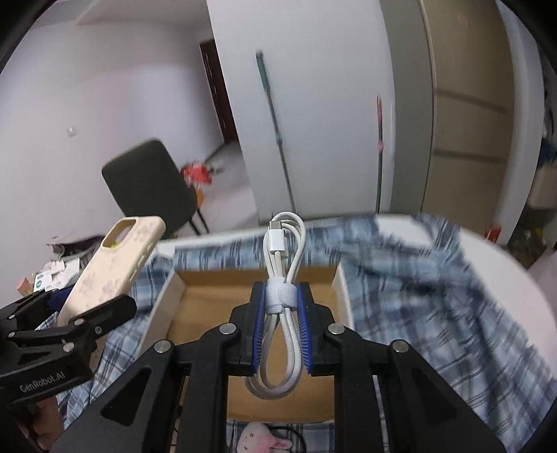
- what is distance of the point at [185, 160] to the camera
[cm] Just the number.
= 265.1
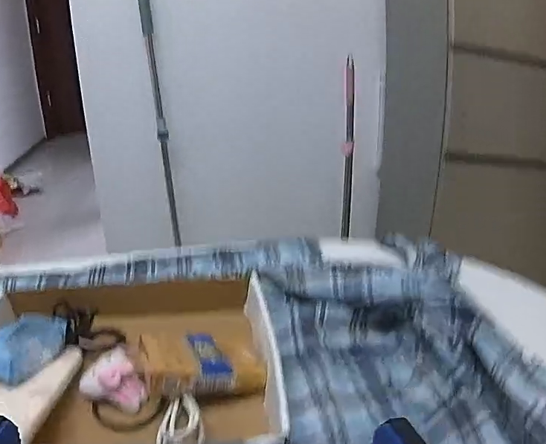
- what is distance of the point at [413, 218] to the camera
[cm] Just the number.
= 122.6
